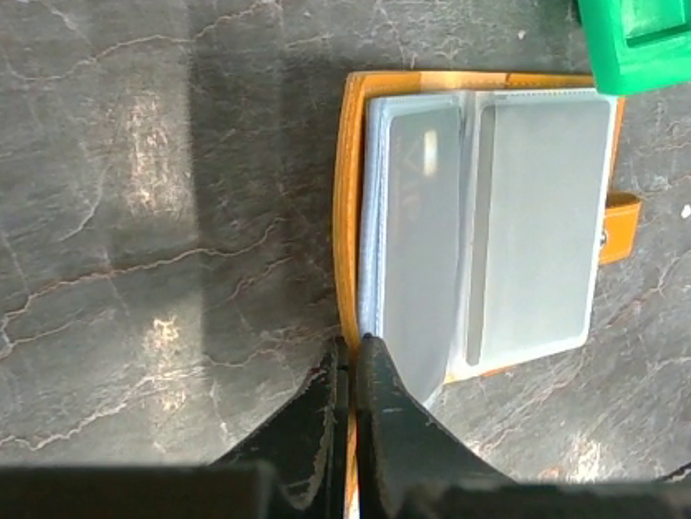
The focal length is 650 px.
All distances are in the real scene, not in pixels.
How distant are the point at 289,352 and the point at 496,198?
0.074m

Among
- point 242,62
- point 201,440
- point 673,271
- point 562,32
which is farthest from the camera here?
point 673,271

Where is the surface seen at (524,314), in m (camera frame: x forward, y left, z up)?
(0.201, -0.056, -0.017)

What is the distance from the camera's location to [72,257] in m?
0.149

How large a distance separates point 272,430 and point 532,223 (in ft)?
0.418

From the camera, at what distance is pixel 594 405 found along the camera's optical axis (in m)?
0.287

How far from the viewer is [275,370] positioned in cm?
18.8

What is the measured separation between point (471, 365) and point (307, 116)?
0.087 meters

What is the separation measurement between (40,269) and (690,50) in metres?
0.178

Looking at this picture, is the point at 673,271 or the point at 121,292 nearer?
the point at 121,292

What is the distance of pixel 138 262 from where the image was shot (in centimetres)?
15.8

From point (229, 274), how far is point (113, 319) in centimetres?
3.1

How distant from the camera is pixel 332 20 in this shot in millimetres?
169

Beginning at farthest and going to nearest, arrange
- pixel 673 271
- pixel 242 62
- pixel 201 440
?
pixel 673 271
pixel 201 440
pixel 242 62

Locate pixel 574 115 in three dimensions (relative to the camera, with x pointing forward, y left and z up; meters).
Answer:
(0.196, -0.070, 0.044)

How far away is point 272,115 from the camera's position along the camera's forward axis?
16.7cm

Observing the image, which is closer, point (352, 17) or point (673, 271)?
point (352, 17)

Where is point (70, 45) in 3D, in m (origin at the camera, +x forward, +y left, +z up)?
(0.138, 0.058, 0.045)

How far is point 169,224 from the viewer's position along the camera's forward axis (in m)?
0.160

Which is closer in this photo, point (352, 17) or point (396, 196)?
point (396, 196)

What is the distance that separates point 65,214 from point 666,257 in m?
0.252

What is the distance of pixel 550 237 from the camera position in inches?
7.86

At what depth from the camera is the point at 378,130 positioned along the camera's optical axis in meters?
0.133
